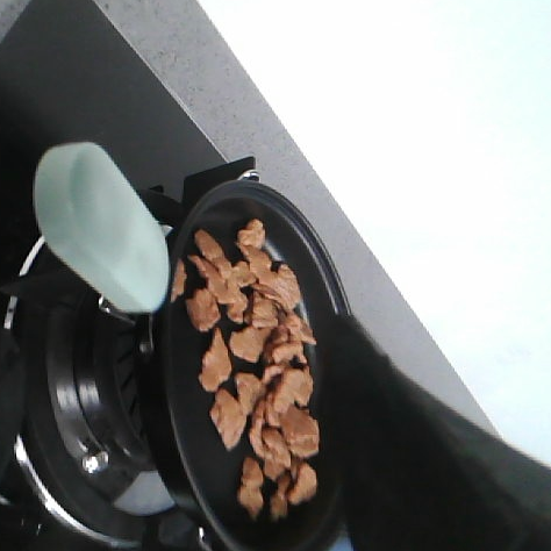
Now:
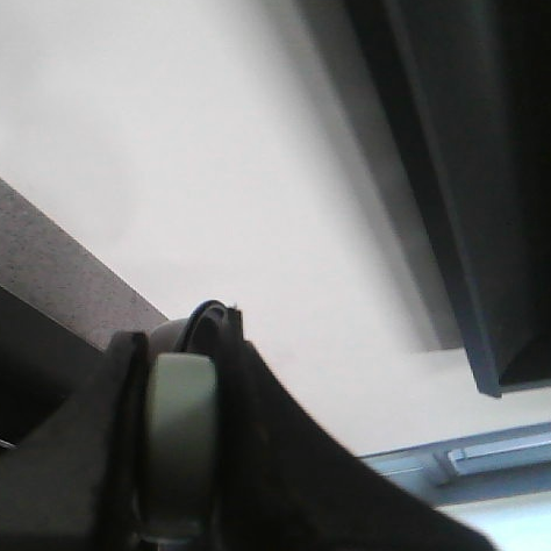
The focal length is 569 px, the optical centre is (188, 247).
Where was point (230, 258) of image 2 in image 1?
[499, 235]
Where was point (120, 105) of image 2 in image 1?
[436, 49]
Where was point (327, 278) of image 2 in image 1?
out of view
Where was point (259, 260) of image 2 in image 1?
[533, 243]
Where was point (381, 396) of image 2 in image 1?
out of view
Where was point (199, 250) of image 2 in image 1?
[465, 221]
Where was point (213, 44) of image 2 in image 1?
out of view
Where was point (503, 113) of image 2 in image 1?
out of view
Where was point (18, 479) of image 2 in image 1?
on the gripper
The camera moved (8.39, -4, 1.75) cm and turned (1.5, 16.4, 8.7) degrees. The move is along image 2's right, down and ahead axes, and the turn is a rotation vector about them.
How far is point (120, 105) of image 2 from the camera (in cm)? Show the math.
Match in image 1: (436, 49)
Lens distortion: small
With the camera's turn undone = (436, 49) rotated by (-1.5, -16.4, -8.7) degrees = (230, 58)
Shift in x = 230 - 120 = 110 px
Pixels from centre = 230 - 188 = 42 px
Depth = (focal length · move right - pixels from centre · move ahead) / shift = (569 · 8.39 - 42 · 1.75) / 110 = (4773.91 - 73.5) / 110 = 4700.41 / 110 = 42.7 cm
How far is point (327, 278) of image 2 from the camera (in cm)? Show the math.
Match in image 1: out of view, so can't triangulate
Depth ≈ 63.5 cm
